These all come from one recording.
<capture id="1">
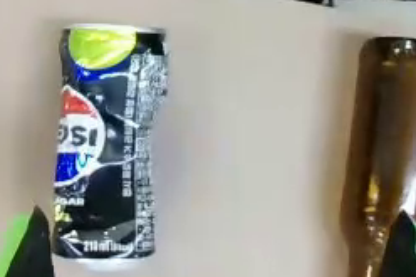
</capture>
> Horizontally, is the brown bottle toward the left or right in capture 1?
Right.
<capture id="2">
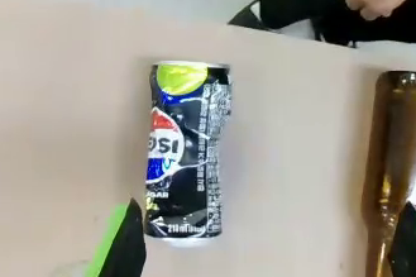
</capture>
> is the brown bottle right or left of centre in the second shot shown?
Right.
